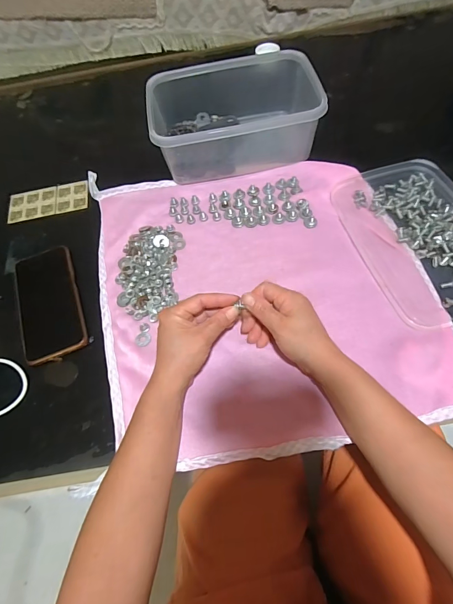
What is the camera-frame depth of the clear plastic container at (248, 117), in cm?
53.0
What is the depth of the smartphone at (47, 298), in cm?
44.2
